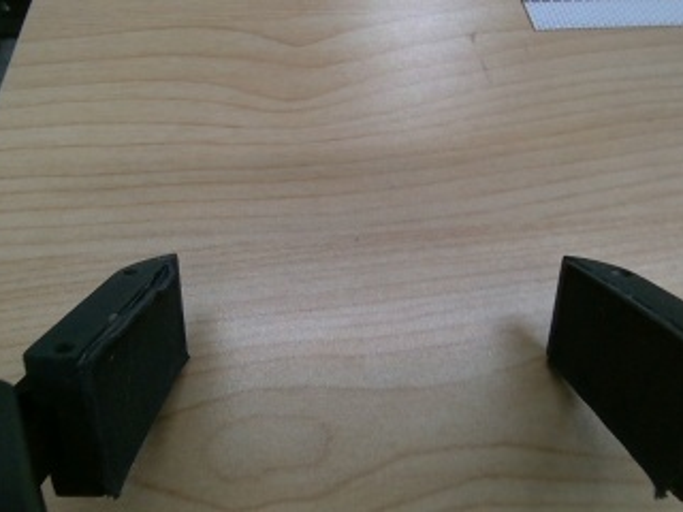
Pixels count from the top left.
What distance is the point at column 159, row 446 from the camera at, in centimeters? 9.4 centimeters, roughly.
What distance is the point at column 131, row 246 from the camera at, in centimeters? 11.5 centimeters, roughly.
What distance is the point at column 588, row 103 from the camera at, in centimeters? 14.1 centimeters, roughly.
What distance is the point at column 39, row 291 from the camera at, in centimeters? 10.8 centimeters, roughly.
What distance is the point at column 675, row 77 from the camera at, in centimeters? 14.7 centimeters, roughly.
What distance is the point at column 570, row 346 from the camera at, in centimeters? 8.6 centimeters, roughly.
